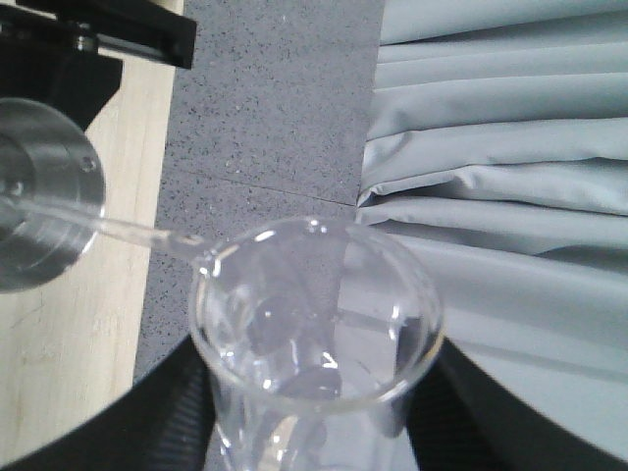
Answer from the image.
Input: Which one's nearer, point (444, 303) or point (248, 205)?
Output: point (248, 205)
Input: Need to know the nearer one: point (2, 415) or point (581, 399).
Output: point (2, 415)
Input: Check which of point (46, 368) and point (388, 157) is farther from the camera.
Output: point (388, 157)
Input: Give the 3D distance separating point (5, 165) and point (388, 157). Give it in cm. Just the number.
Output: 50.6
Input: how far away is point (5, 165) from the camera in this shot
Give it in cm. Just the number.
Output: 11.6
